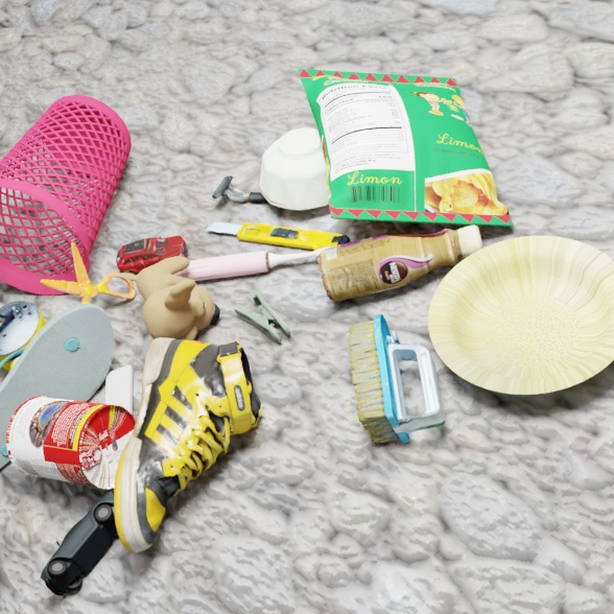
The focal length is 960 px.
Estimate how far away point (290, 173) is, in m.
1.11
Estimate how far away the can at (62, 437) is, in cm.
100.7
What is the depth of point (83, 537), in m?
0.94
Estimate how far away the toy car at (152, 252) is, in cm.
118.9
